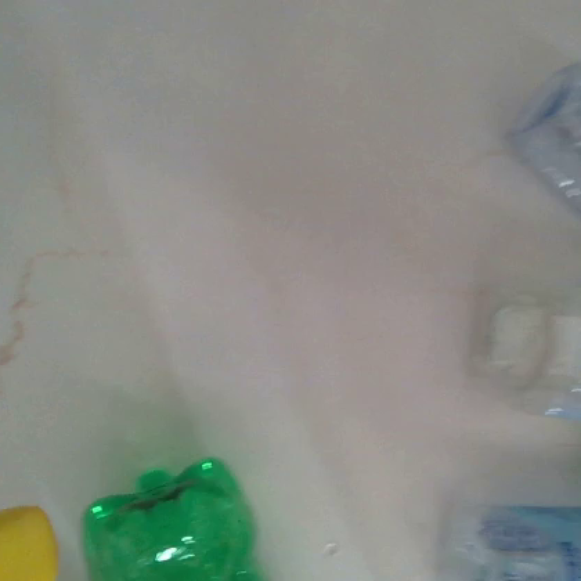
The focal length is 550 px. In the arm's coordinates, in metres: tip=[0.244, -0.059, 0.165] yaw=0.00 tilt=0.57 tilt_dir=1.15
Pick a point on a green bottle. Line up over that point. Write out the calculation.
Green bottle: at (169, 547)
Where the gripper would land: (235, 432)
Gap right in the image ~ -0.027 m
Gap up in the image ~ -0.030 m
Image right, in the arm's axes = (cos(yaw), sin(yaw)) = (cos(0.00), sin(0.00)) = (1.000, 0.000)
Image up, in the arm's axes = (-sin(yaw), cos(yaw)) = (0.000, 1.000)
Move = gap right * image right + gap up * image up = -0.027 * (1.000, 0.000) + (-0.030) * (0.000, 1.000) = (-0.027, -0.030) m
Target = tip + move = (0.244, -0.059) + (-0.027, -0.030) = (0.217, -0.089) m
Distance to move = sqrt((-0.027)**2 + (-0.030)**2) = 0.040 m
Already lined up (within 0.02 m)? 0.040 >= 0.02, so no
